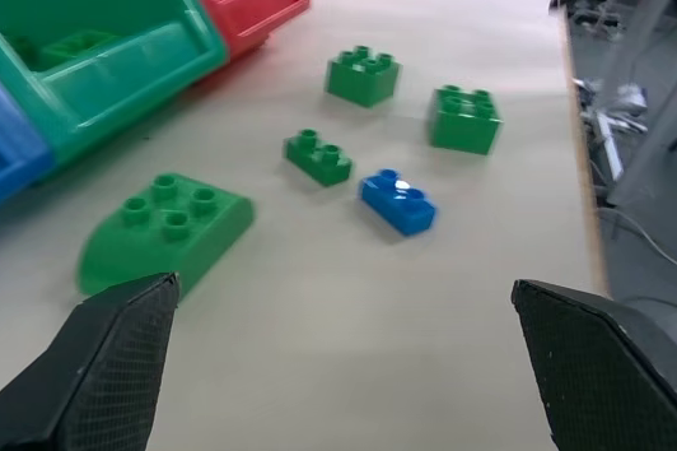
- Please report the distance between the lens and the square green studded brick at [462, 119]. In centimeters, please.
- Roughly 24.8 centimeters
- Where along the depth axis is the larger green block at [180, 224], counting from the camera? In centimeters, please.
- Roughly 16.1 centimeters
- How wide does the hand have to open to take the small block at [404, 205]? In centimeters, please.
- Roughly 1.6 centimeters
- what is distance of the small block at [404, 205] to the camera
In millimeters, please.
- Roughly 197 millimeters
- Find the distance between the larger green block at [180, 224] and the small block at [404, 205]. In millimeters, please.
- Roughly 87 millimeters
